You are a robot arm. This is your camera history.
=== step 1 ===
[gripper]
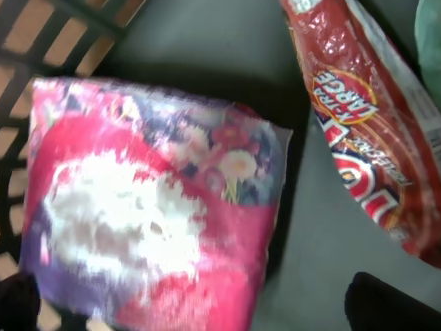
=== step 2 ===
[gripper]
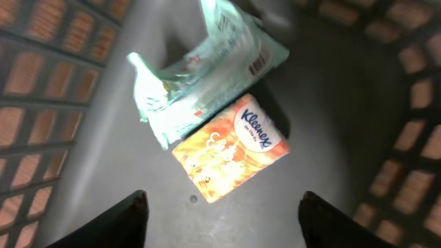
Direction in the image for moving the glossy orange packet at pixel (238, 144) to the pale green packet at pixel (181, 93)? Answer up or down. up
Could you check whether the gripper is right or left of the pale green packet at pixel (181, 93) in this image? right
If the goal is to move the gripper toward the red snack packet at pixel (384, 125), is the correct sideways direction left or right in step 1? right
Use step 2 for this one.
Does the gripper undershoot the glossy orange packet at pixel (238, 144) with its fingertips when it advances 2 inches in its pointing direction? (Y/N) Y
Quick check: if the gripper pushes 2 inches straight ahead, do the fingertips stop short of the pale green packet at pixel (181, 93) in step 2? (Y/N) Y
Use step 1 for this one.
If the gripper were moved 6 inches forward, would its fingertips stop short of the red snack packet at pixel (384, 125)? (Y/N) N
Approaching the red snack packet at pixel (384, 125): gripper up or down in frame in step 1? up
